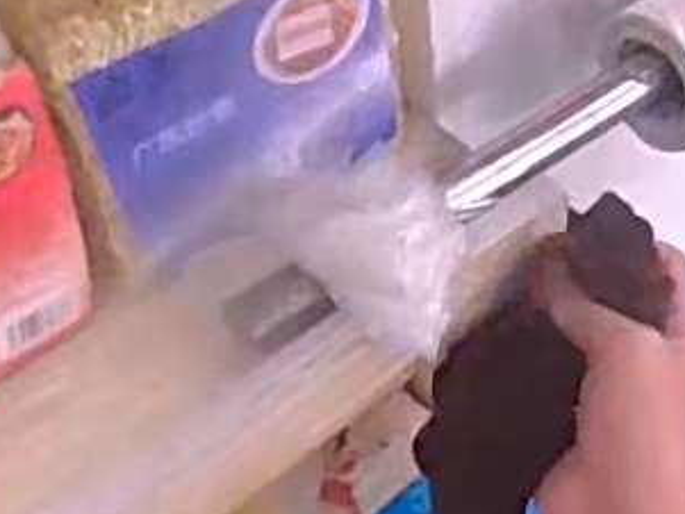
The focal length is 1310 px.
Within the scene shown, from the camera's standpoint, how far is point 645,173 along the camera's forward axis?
79.9 centimetres

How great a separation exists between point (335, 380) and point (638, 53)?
0.666 feet

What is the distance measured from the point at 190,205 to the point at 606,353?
0.161 metres

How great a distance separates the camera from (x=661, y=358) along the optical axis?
0.477 meters

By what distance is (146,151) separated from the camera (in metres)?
0.454

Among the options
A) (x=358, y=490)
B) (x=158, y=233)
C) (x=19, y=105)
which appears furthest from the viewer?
(x=358, y=490)

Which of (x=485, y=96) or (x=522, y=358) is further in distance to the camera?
(x=485, y=96)

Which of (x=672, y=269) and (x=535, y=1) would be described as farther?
(x=535, y=1)

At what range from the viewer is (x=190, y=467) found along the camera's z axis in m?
0.442

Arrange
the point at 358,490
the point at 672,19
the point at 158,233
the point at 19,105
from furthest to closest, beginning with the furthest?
1. the point at 358,490
2. the point at 672,19
3. the point at 158,233
4. the point at 19,105

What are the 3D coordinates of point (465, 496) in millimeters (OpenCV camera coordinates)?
(49, 96, 519)

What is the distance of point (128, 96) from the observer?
441 millimetres

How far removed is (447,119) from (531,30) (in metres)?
0.060

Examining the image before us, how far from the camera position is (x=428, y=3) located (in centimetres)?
52.7

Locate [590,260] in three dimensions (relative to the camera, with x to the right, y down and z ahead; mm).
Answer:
(97, 1, 507)

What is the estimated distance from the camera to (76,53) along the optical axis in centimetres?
43.4

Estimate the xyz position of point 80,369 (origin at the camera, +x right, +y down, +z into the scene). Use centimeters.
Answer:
(-9.3, 4.1, 48.5)

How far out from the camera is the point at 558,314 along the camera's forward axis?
0.504 m

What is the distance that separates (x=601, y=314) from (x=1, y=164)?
225 mm

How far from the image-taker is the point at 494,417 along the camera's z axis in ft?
1.683

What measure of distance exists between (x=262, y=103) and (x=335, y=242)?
0.064 metres

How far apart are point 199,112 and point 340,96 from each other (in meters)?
0.059

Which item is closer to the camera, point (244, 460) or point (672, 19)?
point (244, 460)
